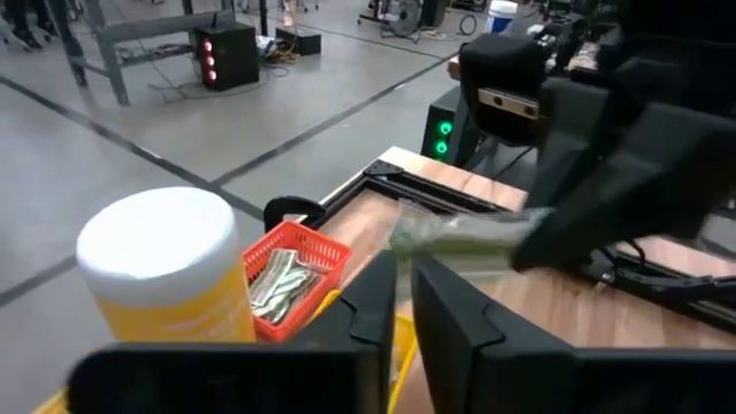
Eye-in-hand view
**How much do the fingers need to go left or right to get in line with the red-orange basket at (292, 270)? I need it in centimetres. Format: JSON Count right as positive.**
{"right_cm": -11.2}

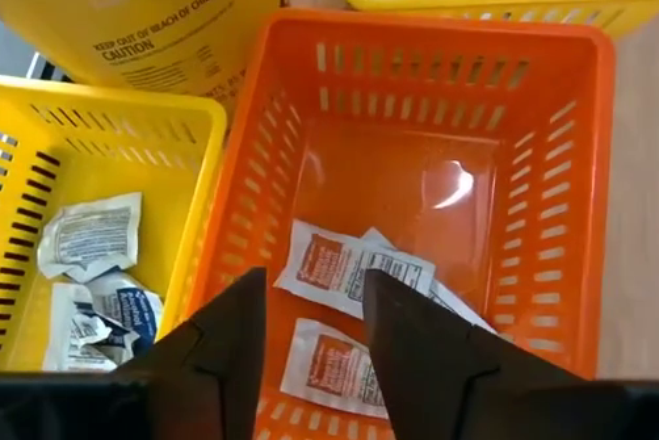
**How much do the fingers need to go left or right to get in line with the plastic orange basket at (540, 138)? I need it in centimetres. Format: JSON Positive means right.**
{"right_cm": 8.3}

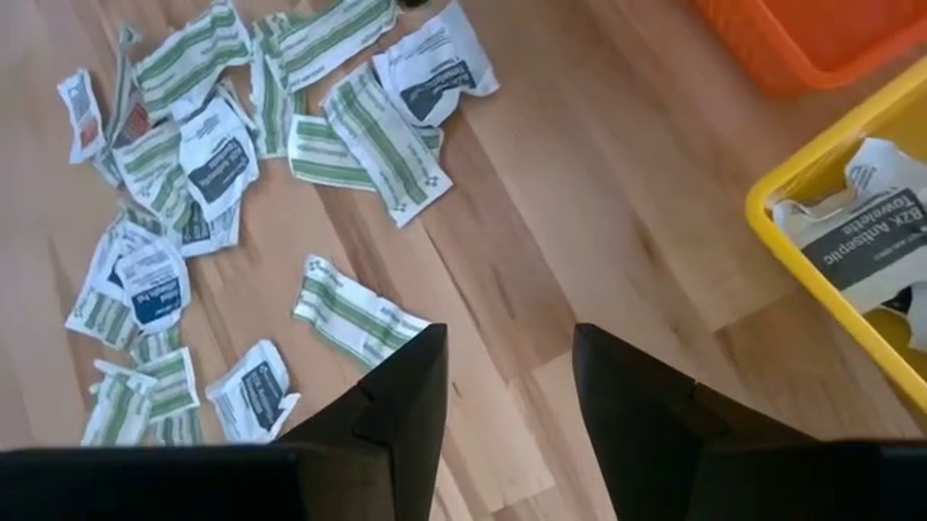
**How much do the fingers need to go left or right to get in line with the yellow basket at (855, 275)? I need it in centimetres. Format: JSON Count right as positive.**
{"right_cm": 12.3}

